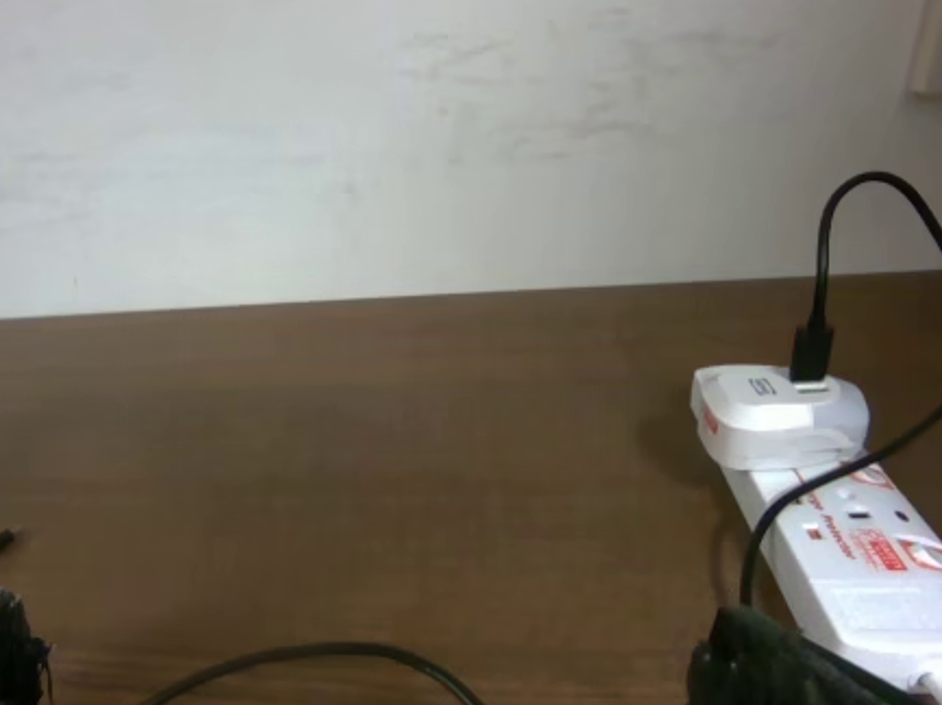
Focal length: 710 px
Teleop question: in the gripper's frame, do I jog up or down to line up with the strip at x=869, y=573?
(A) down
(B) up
A
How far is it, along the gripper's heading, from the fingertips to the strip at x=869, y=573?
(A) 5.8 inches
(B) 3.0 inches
A
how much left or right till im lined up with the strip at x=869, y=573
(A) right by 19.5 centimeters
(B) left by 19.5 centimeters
A
